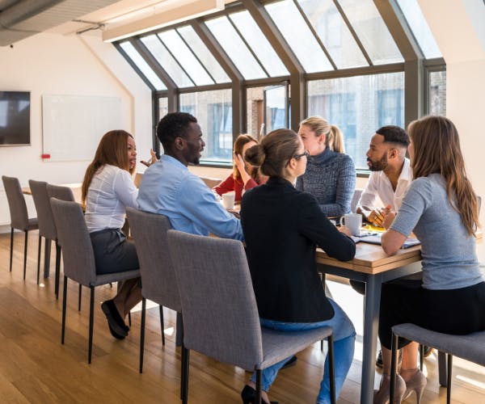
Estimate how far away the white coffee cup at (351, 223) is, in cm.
261.9
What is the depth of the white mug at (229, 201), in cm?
362.5
